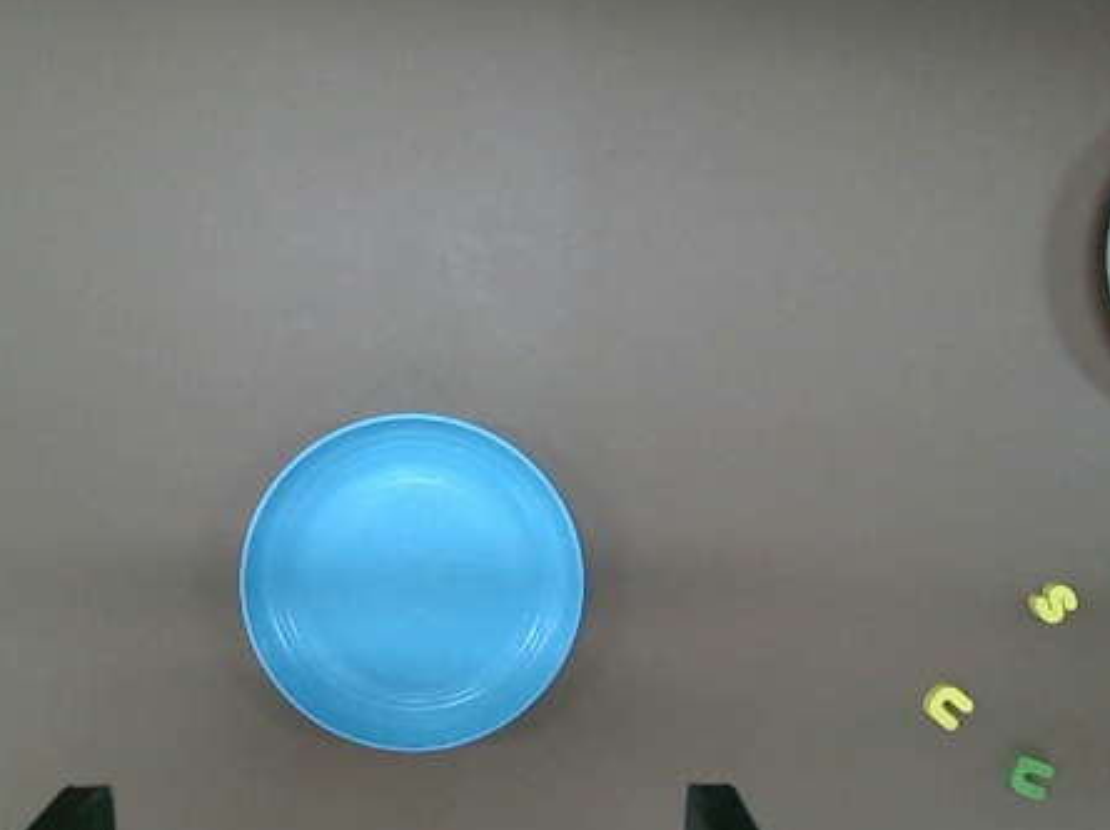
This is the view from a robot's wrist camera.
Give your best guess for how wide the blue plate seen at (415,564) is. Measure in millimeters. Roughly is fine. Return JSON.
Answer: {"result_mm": 196}
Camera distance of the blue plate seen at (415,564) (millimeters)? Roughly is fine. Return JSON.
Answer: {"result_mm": 575}
